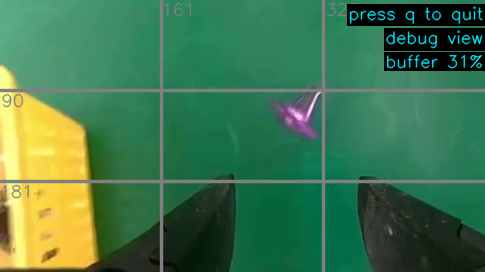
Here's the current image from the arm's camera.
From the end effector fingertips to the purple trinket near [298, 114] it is 2.1 in.
